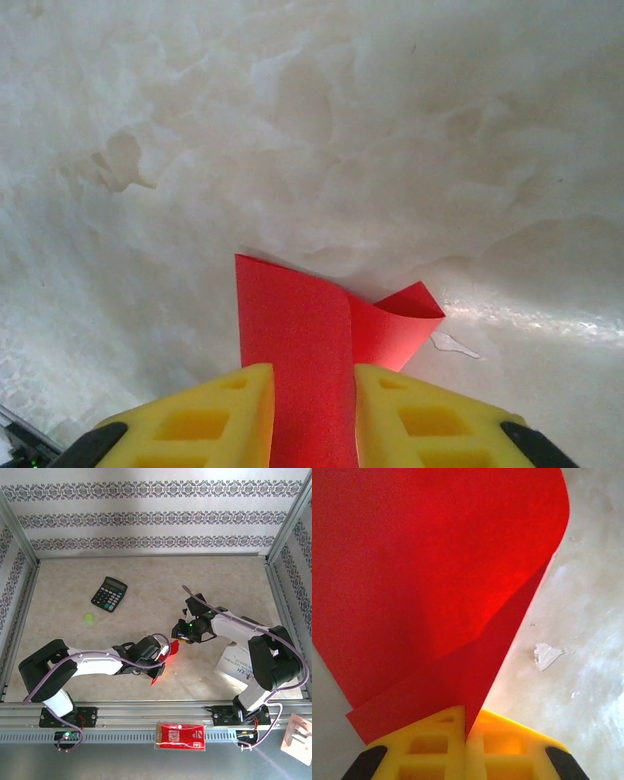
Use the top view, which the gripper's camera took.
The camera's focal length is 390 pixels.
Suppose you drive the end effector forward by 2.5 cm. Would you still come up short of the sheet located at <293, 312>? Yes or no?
Yes.

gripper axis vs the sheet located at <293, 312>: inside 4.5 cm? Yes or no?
Yes.

